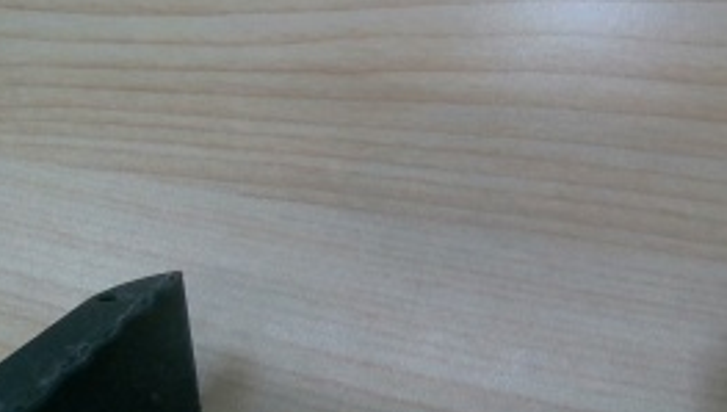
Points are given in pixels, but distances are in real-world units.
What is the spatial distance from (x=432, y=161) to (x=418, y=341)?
3.7cm

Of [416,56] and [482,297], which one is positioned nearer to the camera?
[482,297]

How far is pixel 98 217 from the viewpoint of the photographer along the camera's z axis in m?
0.120

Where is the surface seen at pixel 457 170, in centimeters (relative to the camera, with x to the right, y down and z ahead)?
(1.9, -0.7, 11.7)

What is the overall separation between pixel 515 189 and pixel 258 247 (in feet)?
0.161

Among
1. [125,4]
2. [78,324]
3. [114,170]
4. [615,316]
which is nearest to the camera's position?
[78,324]

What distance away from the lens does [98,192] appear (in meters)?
0.123

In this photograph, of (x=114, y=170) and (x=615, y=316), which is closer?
(x=615, y=316)

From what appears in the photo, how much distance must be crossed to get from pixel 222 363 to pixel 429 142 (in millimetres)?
57

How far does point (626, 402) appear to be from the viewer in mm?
90

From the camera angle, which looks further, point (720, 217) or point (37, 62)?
point (37, 62)

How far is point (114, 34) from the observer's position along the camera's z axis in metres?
0.145

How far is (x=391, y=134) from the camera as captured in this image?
123 mm

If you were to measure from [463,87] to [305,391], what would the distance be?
0.229ft

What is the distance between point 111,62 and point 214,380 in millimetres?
78

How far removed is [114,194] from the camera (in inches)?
4.81

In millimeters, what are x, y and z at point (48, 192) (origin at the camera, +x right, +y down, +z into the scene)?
(-60, -2, 124)

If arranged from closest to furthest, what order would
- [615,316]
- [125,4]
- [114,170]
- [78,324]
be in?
[78,324] → [615,316] → [114,170] → [125,4]

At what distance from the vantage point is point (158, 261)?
0.371 ft

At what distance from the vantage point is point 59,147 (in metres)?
0.130

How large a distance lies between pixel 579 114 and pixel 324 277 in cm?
6.1

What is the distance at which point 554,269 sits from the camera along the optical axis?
4.08 inches

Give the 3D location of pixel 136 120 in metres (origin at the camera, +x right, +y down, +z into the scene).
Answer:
(-0.046, -0.017, 0.131)
